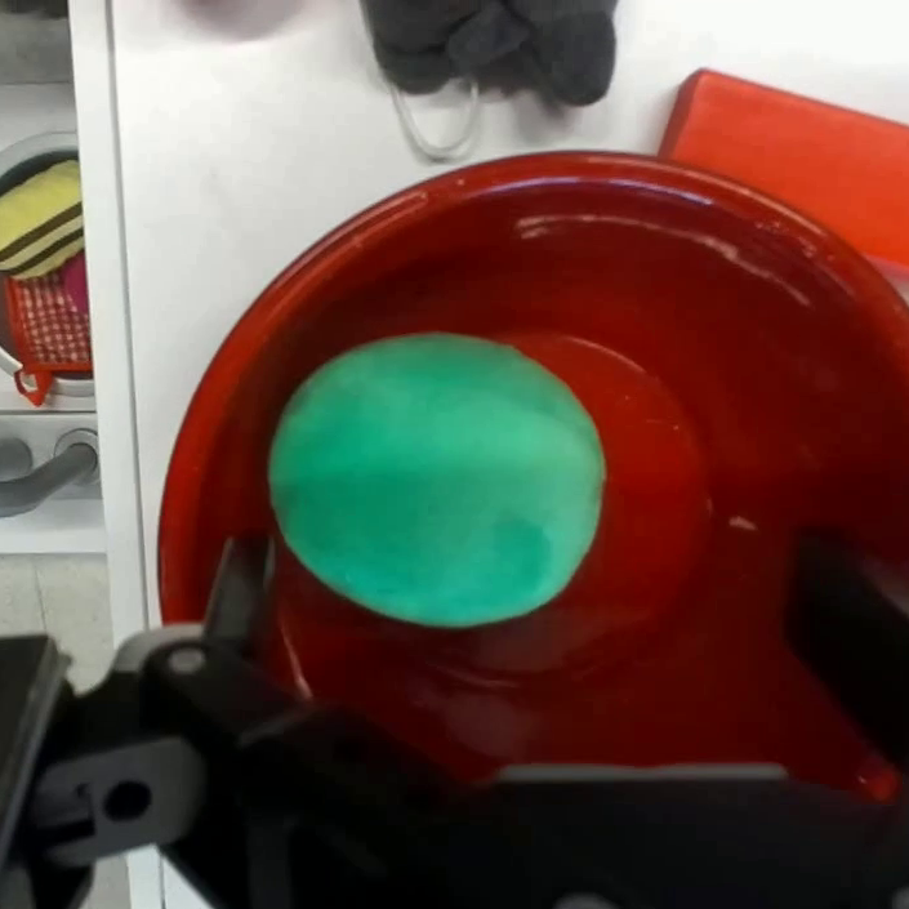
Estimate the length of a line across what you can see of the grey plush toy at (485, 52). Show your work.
True span ≈ 5.2 cm
Edge pixels: (375, 52), (614, 52)
Span in pixels = 614 − 375 = 239 px
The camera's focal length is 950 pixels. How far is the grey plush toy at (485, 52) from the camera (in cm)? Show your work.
Distance from the camera = focal length × true span ÷ span in pixels = 950 × 5.2 ÷ 239 = 20.7 cm
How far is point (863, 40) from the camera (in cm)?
21.5
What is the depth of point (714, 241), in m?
0.183
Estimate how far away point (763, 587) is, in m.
0.216
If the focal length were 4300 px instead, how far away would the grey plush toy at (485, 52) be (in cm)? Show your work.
Distance from the camera = focal length × true span ÷ span in pixels = 4300 × 5.2 ÷ 239 = 93.6 cm
